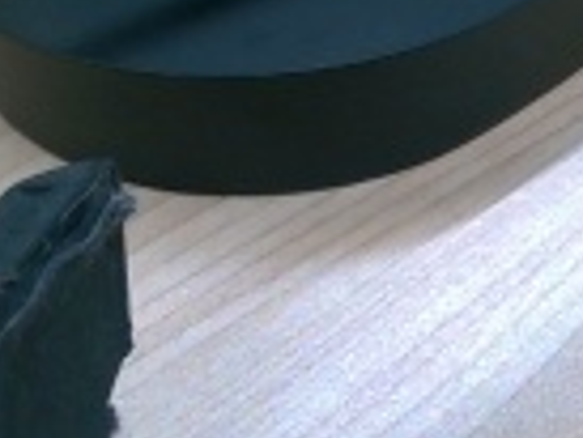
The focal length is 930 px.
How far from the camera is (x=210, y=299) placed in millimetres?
163

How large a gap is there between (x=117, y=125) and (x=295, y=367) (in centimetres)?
5.4

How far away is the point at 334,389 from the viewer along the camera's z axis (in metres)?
0.149

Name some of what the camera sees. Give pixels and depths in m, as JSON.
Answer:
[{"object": "black oval tray", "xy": [291, 116], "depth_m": 0.160}]

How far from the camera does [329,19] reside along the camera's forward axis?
206 mm

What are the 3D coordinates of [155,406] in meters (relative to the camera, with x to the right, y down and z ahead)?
(-0.021, 0.030, 0.151)

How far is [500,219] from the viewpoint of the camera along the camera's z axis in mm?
168

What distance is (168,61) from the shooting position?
20.1cm

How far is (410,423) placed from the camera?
145 millimetres

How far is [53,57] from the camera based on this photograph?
0.160 m

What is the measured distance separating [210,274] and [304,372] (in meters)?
0.027

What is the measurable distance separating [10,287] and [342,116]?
9.4cm

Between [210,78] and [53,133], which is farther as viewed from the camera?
[53,133]

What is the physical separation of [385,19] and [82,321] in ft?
0.440

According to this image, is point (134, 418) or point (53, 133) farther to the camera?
point (53, 133)

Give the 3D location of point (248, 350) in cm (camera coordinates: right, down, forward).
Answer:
(-0.7, 2.2, 15.5)

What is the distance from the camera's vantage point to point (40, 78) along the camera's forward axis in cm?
16.8
